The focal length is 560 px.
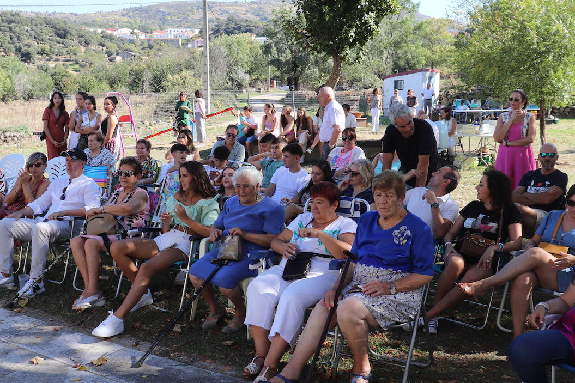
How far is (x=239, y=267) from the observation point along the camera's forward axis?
161 inches

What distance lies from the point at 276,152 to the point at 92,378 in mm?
3717

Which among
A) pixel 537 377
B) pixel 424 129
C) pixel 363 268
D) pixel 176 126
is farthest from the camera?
pixel 176 126

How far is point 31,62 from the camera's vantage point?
78.0 metres

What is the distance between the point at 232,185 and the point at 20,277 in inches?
89.1

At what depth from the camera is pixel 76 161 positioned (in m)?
5.33

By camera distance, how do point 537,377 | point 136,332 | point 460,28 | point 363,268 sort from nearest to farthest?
point 537,377, point 363,268, point 136,332, point 460,28

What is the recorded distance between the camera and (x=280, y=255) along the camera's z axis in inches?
162

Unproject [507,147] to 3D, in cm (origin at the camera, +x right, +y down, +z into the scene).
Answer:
(253, -50, 661)

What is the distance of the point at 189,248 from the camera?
4.62 m

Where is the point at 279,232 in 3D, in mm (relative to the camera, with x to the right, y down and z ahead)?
(-59, 313, 4218)

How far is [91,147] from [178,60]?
147 ft

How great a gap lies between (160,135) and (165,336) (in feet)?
53.2

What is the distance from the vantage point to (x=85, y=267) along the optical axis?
4.85 meters

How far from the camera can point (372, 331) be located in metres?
3.54

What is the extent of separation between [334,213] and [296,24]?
954cm

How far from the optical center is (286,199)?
229 inches

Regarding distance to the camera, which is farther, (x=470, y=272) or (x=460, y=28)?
(x=460, y=28)

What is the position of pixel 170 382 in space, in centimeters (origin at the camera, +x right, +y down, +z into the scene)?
(-75, 122, 352)

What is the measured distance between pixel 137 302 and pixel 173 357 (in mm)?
685

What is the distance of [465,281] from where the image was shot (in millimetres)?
4172

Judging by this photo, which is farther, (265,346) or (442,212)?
(442,212)

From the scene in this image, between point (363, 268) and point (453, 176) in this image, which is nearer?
point (363, 268)
